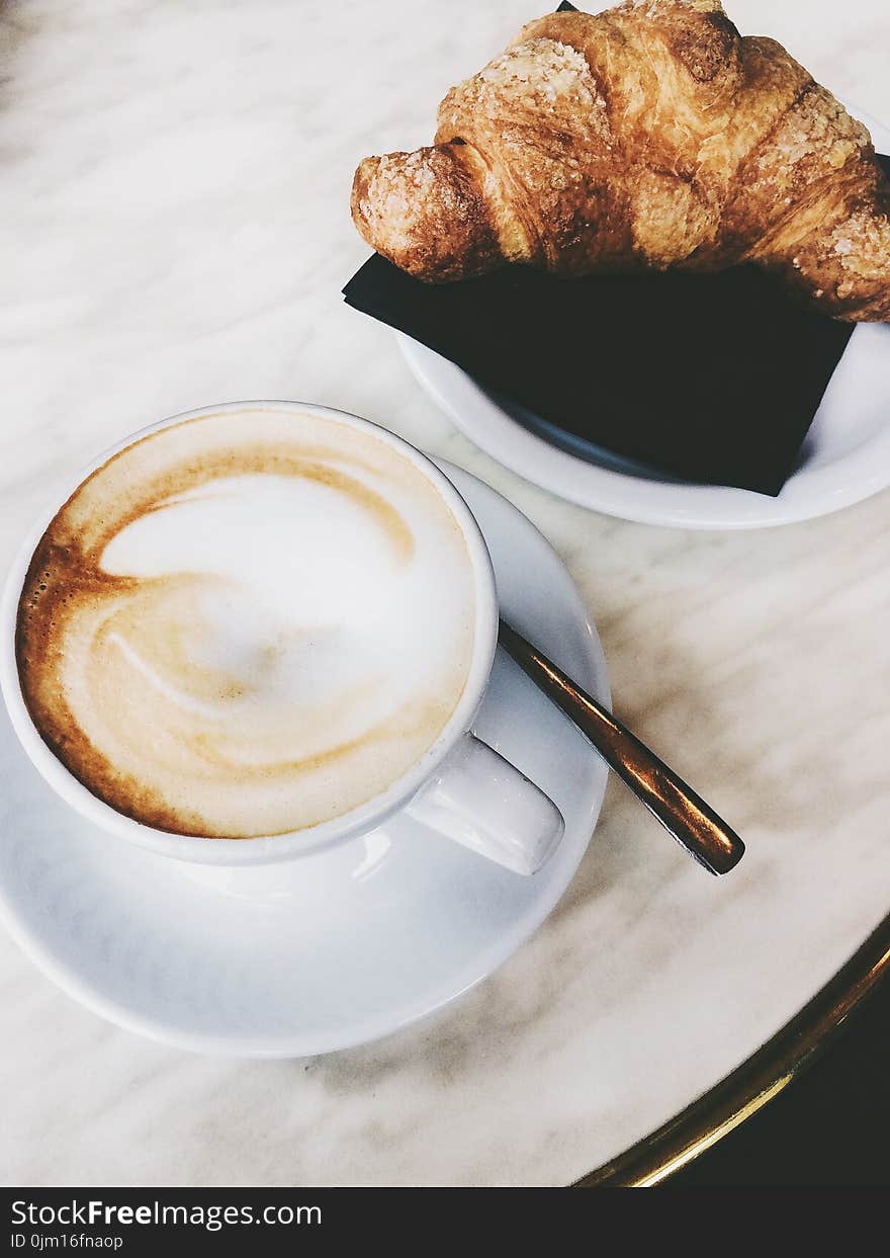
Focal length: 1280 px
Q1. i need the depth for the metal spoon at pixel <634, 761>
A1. 27.5 centimeters.

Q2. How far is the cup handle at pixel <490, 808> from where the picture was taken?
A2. 23.9 centimeters.

